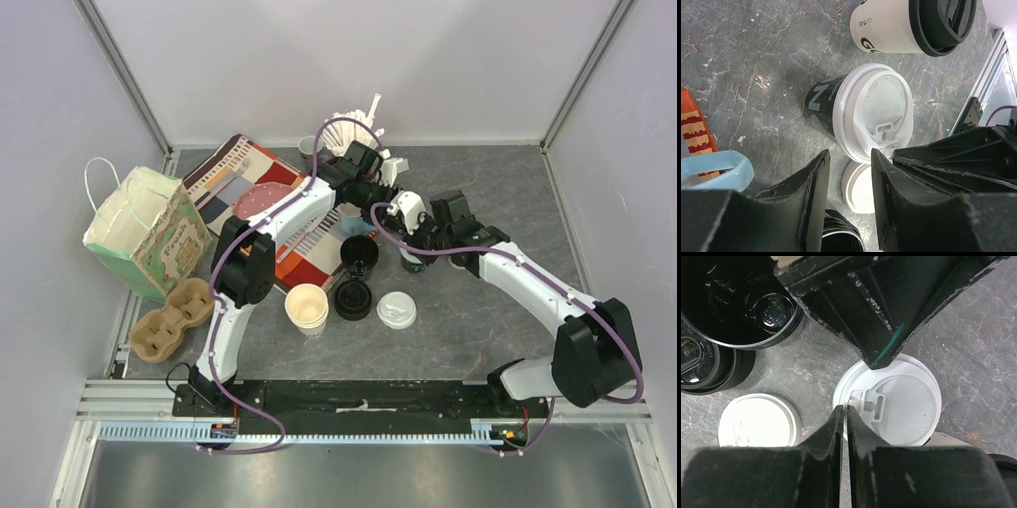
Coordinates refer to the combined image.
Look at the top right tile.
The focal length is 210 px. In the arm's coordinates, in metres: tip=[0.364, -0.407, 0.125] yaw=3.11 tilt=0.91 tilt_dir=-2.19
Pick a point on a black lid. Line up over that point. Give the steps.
Black lid: at (912, 26)
Where the gripper would land: (838, 148)
Error right in the image ≈ 0.072 m
Error up in the image ≈ 0.101 m
Image right, in the arm's axes = (cos(yaw), sin(yaw)) = (cos(3.11), sin(3.11)) = (-1.000, 0.032)
Image up, in the arm's axes = (-sin(yaw), cos(yaw)) = (-0.032, -1.000)
Move = error right × image right + error up × image up = 0.072 × (-1.000, 0.032) + 0.101 × (-0.032, -1.000) = (-0.075, -0.099) m
Target = tip + move = (0.364, -0.407) + (-0.075, -0.099) = (0.289, -0.506) m
Distance to move = √((-0.075)² + (-0.099)²) = 0.124 m
Lined up already (within 0.02 m)? 0.124 ≥ 0.02, so no
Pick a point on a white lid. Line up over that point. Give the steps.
White lid: at (876, 109)
Where the gripper would land: (838, 148)
Error right in the image ≈ 0.031 m
Error up in the image ≈ 0.029 m
Image right, in the arm's axes = (cos(yaw), sin(yaw)) = (cos(3.11), sin(3.11)) = (-1.000, 0.032)
Image up, in the arm's axes = (-sin(yaw), cos(yaw)) = (-0.032, -1.000)
Move = error right × image right + error up × image up = 0.031 × (-1.000, 0.032) + 0.029 × (-0.032, -1.000) = (-0.032, -0.028) m
Target = tip + move = (0.364, -0.407) + (-0.032, -0.028) = (0.332, -0.435) m
Distance to move = √((-0.032)² + (-0.028)²) = 0.043 m
Lined up already (within 0.02 m)? 0.043 ≥ 0.02, so no
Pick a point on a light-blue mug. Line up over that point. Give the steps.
Light-blue mug: at (718, 168)
Where the gripper would land: (838, 148)
Error right in the image ≈ -0.080 m
Error up in the image ≈ -0.004 m
Image right, in the arm's axes = (cos(yaw), sin(yaw)) = (cos(3.11), sin(3.11)) = (-1.000, 0.032)
Image up, in the arm's axes = (-sin(yaw), cos(yaw)) = (-0.032, -1.000)
Move = error right × image right + error up × image up = -0.080 × (-1.000, 0.032) + (-0.004) × (-0.032, -1.000) = (0.080, 0.001) m
Target = tip + move = (0.364, -0.407) + (0.080, 0.001) = (0.444, -0.406) m
Distance to move = √(0.080² + 0.001²) = 0.080 m
Lined up already (within 0.02 m)? 0.080 ≥ 0.02, so no
